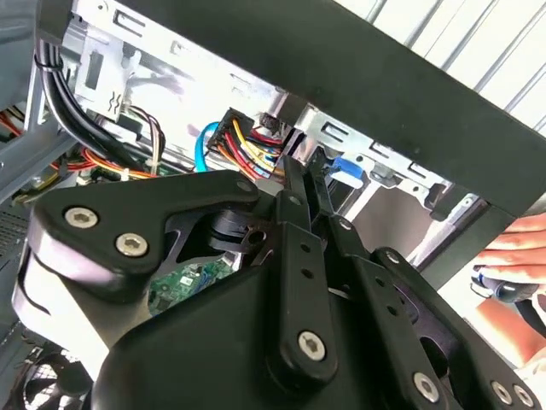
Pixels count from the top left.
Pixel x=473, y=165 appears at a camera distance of 0.15 meters.
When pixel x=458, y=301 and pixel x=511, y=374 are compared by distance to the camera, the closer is pixel x=511, y=374.
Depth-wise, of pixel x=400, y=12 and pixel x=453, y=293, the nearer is pixel x=400, y=12.
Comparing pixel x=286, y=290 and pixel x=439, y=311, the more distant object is pixel x=439, y=311.
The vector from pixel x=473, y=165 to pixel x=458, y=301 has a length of 0.37 meters.
